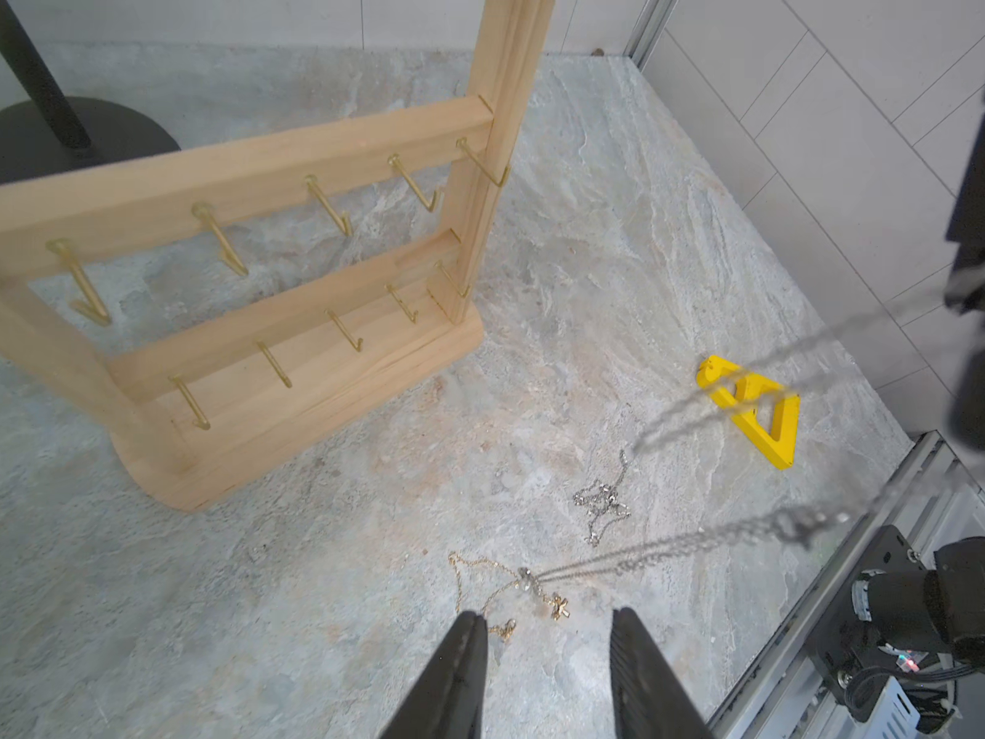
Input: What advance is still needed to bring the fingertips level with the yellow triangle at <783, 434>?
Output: About 30.8 centimeters.
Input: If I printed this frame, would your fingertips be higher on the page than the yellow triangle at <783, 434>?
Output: No.
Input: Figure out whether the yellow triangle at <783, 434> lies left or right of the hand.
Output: Right, no doubt.
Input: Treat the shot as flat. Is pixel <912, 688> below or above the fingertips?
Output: In the shot, pixel <912, 688> is below the fingertips.
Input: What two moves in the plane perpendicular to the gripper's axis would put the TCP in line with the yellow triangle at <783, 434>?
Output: Shift 24.9 centimeters right and 15.2 centimeters down.
